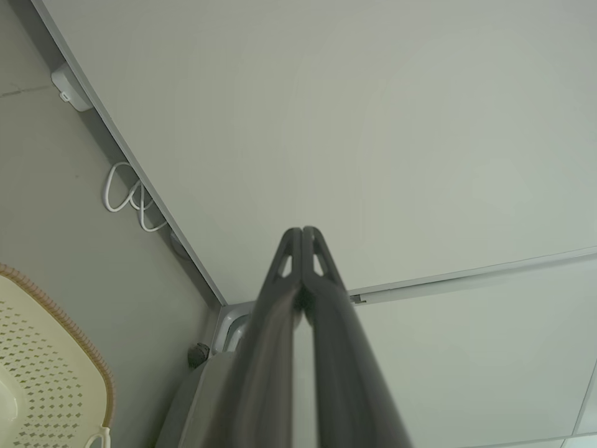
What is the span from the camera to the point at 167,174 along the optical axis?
73.0 centimetres

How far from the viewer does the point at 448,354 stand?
3.432 ft

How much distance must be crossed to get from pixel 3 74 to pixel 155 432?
2.586 feet

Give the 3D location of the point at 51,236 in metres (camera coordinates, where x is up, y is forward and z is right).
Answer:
(-0.024, 0.568, -0.457)

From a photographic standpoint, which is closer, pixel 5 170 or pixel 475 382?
pixel 5 170

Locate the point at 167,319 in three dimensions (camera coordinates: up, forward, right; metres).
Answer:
(-0.251, 0.820, -0.343)

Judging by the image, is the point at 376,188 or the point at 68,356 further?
the point at 376,188

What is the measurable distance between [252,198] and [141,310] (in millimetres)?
375

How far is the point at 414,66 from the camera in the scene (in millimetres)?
562

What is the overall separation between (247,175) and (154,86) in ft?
0.86

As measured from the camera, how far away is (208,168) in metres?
0.71

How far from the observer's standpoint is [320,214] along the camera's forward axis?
2.518 feet

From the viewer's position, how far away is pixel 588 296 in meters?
0.84

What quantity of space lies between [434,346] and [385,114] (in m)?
0.82

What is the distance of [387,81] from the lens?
583 mm

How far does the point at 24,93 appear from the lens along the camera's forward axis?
0.56m

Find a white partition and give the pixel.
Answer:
[410,125]

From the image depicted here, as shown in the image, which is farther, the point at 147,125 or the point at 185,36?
the point at 147,125
